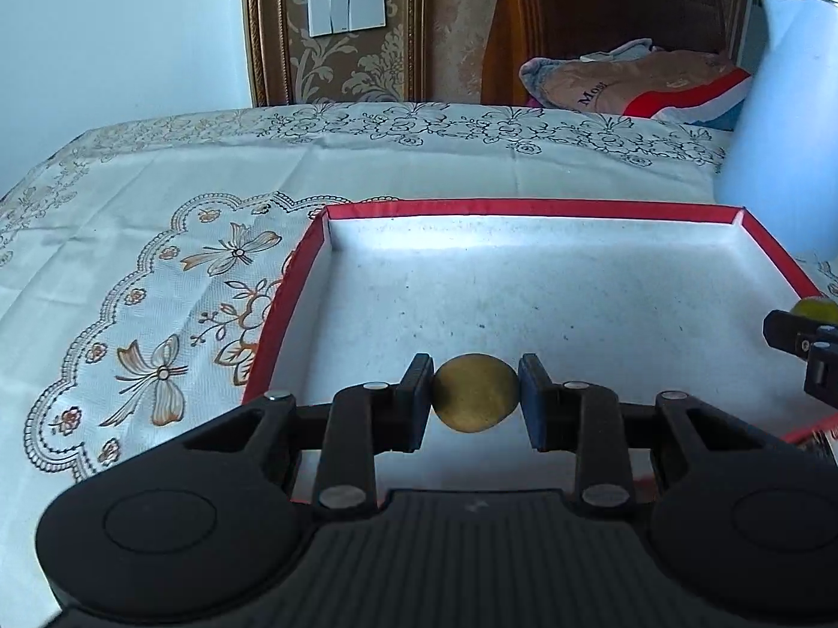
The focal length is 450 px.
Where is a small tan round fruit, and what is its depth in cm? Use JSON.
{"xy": [474, 389], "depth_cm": 13.2}
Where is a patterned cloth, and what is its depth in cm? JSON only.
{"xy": [148, 244], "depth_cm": 29.4}
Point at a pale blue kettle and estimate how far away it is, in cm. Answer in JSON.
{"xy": [804, 154], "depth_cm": 29.7}
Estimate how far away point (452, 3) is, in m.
1.017
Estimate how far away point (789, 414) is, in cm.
19.8
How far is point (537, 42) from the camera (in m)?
1.079
